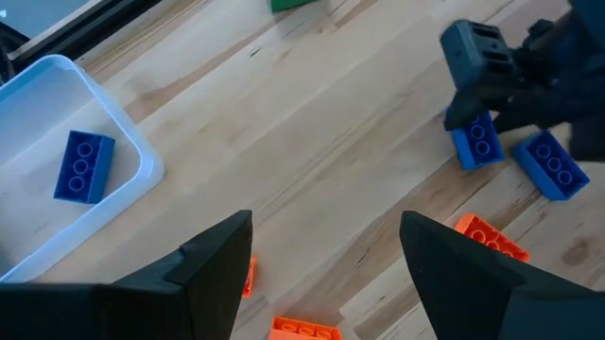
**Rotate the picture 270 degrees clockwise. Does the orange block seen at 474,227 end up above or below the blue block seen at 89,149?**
above

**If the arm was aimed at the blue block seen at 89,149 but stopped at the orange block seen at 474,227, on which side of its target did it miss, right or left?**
right

